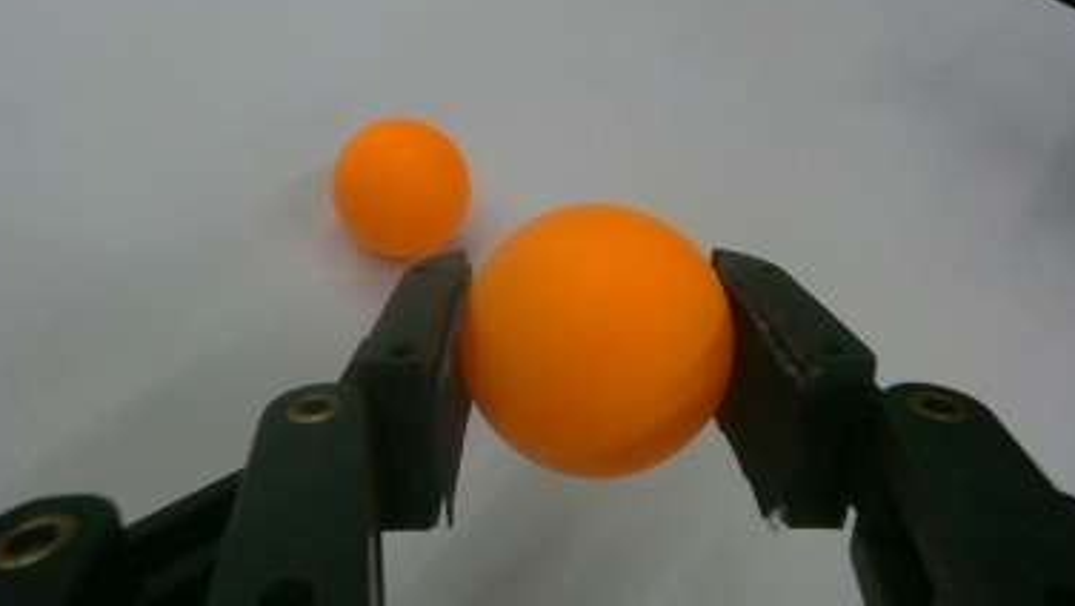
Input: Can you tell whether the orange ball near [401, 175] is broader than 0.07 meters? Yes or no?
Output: No
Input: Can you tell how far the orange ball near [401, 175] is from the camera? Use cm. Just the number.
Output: 16.7
